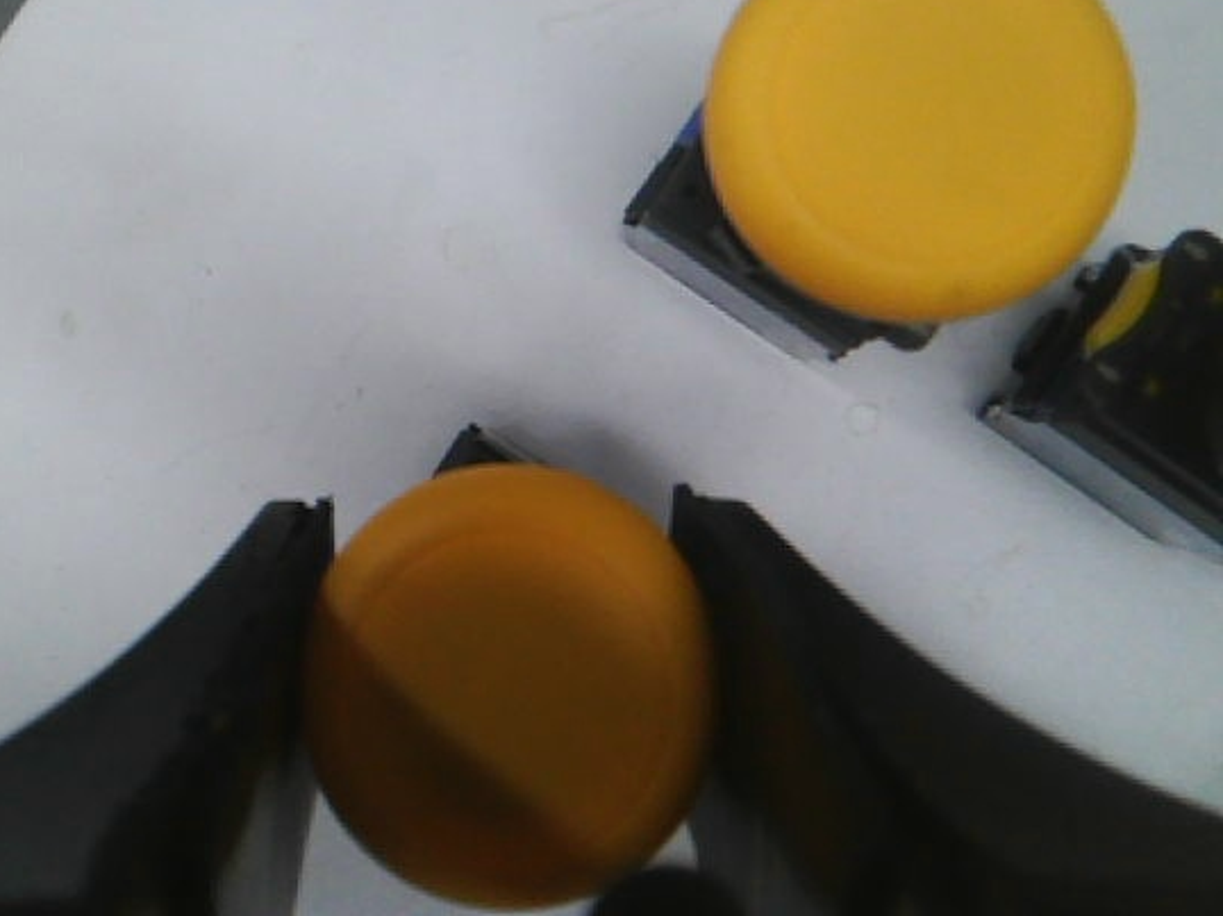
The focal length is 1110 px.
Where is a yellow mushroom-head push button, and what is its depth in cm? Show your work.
Pixel: (508, 714)
Endpoints: (305, 685), (712, 685)
Apparent size = 712 - 305 = 407 px
Real size: about 3.6 cm
Distance = focal length * real size / apparent size = 1110 * 3.6 / 407 = 9.8 cm
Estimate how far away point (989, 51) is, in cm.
10.2
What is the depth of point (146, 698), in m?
0.080
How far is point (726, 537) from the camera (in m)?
0.110
